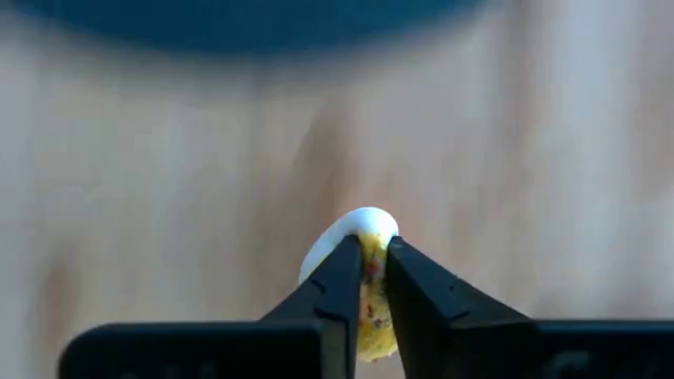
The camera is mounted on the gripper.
* **point <268, 247> camera range:** 0.13 m
* **3D dist point <268, 247> to point <24, 268>:** 0.09 m
* **distance camera to point <24, 268>:** 0.13 m
* **point <21, 246> distance from viewpoint:** 0.13 m
* **point <619, 198> z-depth:** 0.13 m
* **depth to point <239, 313>:** 0.13 m
* **point <398, 46> range from camera:** 0.13 m
* **dist point <21, 246> to point <619, 198>:** 0.23 m
